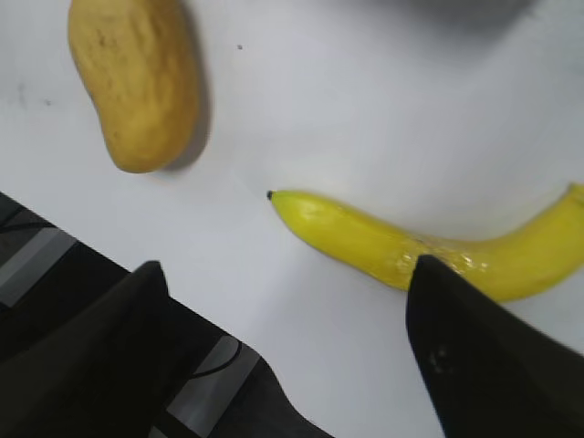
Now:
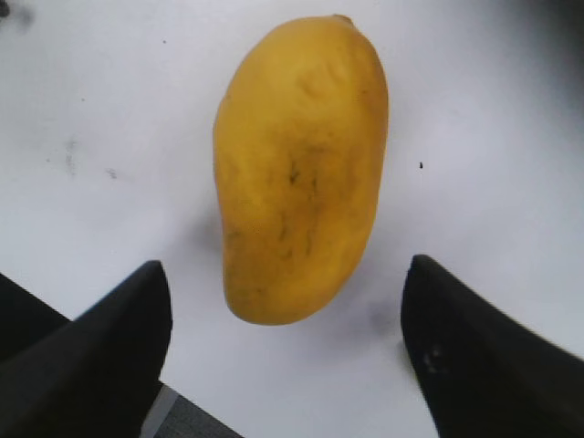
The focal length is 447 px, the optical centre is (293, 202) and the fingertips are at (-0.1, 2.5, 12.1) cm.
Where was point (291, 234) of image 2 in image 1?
[114, 83]
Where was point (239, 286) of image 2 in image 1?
[106, 136]
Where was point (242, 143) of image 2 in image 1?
[74, 31]
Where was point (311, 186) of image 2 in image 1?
[113, 44]
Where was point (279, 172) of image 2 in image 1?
[94, 40]
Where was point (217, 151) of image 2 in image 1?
[71, 45]
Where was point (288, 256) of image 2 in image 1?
[118, 100]
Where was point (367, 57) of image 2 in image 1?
out of view
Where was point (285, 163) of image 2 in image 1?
[95, 33]
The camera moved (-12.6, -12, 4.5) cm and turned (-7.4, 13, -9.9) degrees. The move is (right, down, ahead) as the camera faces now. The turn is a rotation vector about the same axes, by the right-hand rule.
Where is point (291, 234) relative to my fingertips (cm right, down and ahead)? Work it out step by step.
Match in image 1: (114, 83)
Lens distortion: small
Without the rotation = (114, 83) rotated by (7.4, -13, 9.9) degrees = (3, -46)
Shift in x = 3 − 291 = -288 px
Pixels from centre = 3 − 293 = -290 px
Depth = (focal length × move right − pixels from centre × move ahead) ÷ shift = (447 × (-12.6) − (-290) × 4.5) ÷ (-288) = (-5632.2 − (-1305)) ÷ (-288) = -4327.2 ÷ (-288) = 15.0 cm
Right of the camera = (x − centre x) × depth ÷ focal length = (291 − 293) × 15.0 ÷ 447 = -0.1 cm
Down from the camera = (y − centre y) × depth ÷ focal length = (234 − 202) × 15.0 ÷ 447 = 1.1 cm
Offset = (right, down, depth) − fingertips = (-0.1, 1.1, 15.0) − (-0.1, 2.5, 12.1) = (0.0, -1.4, 2.9) cm
Between the fingers? no
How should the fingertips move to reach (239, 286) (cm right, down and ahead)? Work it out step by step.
Match in image 1: (106, 136)
Lens distortion: small
Without the rotation = (106, 136) rotated by (7.4, -13, 9.9) degrees = (-15, 15)
Shift in y = 15 − 286 = -271 px
Pixels from centre = 15 − 202 = -187 px
Depth = (focal length × move down − pixels from centre × move ahead) ÷ shift = (447 × (-12) − (-187) × 4.5) ÷ (-271) = (-5364 − (-841.5)) ÷ (-271) = -4522.5 ÷ (-271) = 16.7 cm
Right of the camera = (x − centre x) × depth ÷ focal length = (239 − 293) × 16.7 ÷ 447 = -2.0 cm
Down from the camera = (y − centre y) × depth ÷ focal length = (286 − 202) × 16.7 ÷ 447 = 3.1 cm
Offset = (right, down, depth) − fingertips = (-2.0, 3.1, 16.7) − (-0.1, 2.5, 12.1) = (-1.9, 0.6, 4.6) cm
Between the fingers? no
